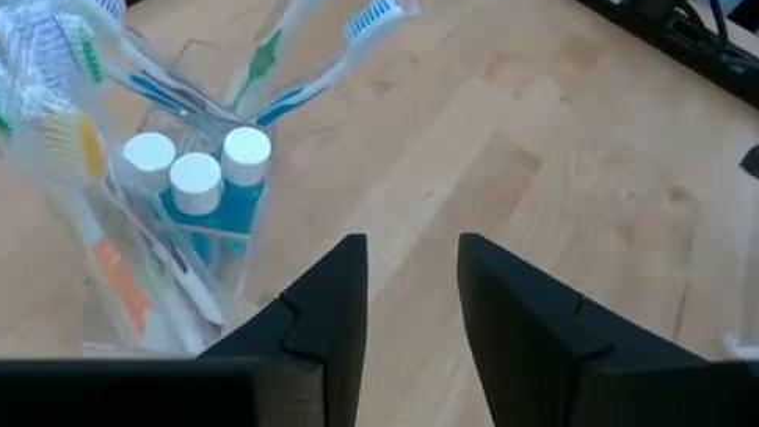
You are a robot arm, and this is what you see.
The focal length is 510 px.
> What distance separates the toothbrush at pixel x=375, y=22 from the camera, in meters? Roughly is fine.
The distance from the camera to the toothbrush at pixel x=375, y=22 is 0.22m.
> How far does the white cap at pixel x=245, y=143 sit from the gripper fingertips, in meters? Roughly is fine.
Distance from the claw tips to the white cap at pixel x=245, y=143 is estimated at 0.15m.
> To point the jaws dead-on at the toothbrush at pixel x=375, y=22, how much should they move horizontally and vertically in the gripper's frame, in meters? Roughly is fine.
To point right at the toothbrush at pixel x=375, y=22, I need to shift 0.01m left and 0.04m up.
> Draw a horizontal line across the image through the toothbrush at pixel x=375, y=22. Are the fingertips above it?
No.
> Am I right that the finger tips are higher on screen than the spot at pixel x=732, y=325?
Yes.
